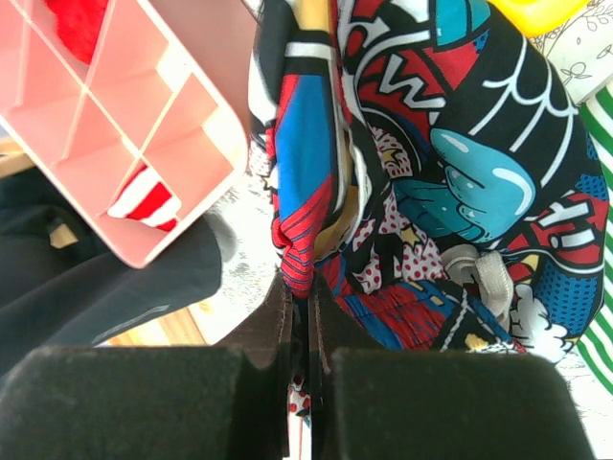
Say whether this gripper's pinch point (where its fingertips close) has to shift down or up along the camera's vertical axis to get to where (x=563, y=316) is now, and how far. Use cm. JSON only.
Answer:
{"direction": "down", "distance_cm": 2.7}

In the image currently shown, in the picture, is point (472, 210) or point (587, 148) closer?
point (587, 148)

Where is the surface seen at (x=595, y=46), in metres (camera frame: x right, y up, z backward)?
(0.131, 0.085, -0.170)

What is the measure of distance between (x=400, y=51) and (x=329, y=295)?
0.101 meters

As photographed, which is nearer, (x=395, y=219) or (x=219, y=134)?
(x=395, y=219)

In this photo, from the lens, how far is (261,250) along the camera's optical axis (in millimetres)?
377

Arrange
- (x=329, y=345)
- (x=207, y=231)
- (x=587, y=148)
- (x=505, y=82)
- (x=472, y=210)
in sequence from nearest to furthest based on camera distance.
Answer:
1. (x=329, y=345)
2. (x=505, y=82)
3. (x=587, y=148)
4. (x=472, y=210)
5. (x=207, y=231)

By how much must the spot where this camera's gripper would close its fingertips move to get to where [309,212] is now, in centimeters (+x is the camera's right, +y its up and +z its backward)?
(0.2, 2.5, 4.6)

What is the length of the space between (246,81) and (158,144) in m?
0.110

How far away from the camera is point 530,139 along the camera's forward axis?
0.513ft

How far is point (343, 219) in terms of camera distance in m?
0.135

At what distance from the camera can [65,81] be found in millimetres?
343

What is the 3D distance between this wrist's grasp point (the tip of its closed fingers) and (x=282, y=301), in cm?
4.0

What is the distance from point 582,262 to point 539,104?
0.088 metres

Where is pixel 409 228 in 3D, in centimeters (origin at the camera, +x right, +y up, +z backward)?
(5.6, 0.3, -20.5)

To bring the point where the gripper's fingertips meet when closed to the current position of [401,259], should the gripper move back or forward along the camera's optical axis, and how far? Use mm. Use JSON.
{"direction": "forward", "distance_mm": 46}

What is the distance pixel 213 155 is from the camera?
319 millimetres

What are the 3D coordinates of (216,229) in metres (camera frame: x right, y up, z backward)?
(-0.095, 0.005, -0.398)

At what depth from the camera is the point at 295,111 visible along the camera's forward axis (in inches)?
3.77

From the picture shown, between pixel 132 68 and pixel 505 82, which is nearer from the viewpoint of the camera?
pixel 505 82

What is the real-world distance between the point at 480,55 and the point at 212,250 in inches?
10.85

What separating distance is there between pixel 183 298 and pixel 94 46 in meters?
0.207

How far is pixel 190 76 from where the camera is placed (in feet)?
0.710

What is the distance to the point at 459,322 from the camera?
184 millimetres

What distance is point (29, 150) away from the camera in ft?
1.105

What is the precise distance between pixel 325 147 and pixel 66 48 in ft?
0.872

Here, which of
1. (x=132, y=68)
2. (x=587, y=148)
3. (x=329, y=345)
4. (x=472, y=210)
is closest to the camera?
(x=329, y=345)
